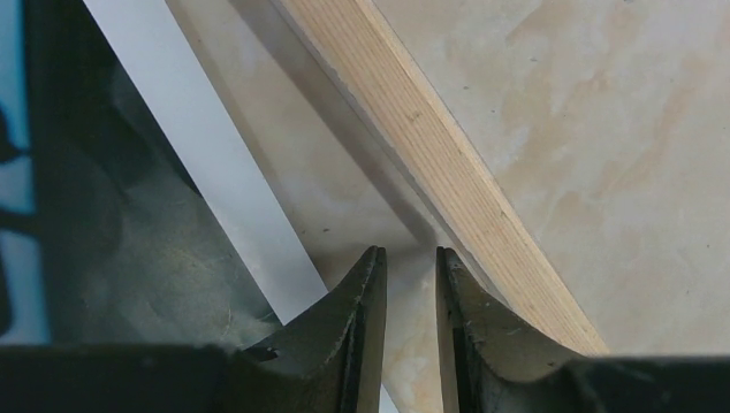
What's the camera depth reading for the spot at pixel <418, 38> in millimetres? Leave out the unit.
Answer: 142
What's the distance to the spot at pixel <153, 184> from the camera position in millimetres? Leave out the unit.
Answer: 138
how far away is the spot at pixel <255, 50> from the camera in this shot
(in millimetres) Leave out the unit.
Answer: 137
distance camera the spot at pixel <327, 155>
(in millimetres) Leave out the unit.
Answer: 145
Work out how far the spot at pixel <195, 231> is from the camera's viewpoint. (in millimetres) Leave out the unit.
Answer: 142
camera to the spot at pixel <708, 130> distance pls
(in millimetres) Leave out the unit.
Answer: 159
